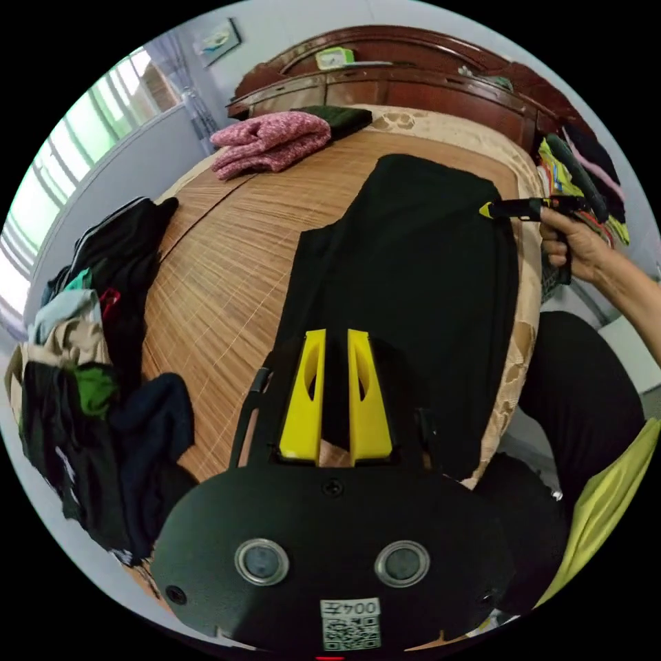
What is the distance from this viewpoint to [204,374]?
1.004 feet

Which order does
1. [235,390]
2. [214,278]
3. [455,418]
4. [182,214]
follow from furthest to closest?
[182,214] > [214,278] > [235,390] > [455,418]

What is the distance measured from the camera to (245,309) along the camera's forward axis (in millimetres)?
335

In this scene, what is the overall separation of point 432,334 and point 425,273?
0.332ft

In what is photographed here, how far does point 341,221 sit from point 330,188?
194 millimetres

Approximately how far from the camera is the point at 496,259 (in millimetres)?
269

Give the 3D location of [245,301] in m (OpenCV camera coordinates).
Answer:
(-0.164, -0.065, 0.341)

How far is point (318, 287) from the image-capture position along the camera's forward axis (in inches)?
11.78

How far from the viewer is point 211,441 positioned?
26.3cm

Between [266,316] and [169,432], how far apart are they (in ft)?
0.949

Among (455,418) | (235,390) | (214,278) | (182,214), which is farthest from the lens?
(182,214)

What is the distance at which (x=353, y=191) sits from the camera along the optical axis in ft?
1.344

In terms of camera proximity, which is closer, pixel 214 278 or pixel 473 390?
pixel 473 390

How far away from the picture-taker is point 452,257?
0.280 m

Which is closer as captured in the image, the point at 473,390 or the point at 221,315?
the point at 473,390

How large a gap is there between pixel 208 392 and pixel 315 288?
257 mm

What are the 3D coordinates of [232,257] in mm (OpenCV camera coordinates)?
(-233, -184, 395)

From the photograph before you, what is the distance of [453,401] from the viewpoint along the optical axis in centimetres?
21.3

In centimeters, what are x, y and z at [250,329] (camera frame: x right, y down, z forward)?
(-14.2, -1.3, 31.8)

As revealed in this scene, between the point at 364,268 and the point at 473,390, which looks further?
the point at 364,268

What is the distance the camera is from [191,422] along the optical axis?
0.272 metres

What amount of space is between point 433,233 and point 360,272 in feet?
0.542

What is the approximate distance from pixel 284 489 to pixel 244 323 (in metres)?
0.321
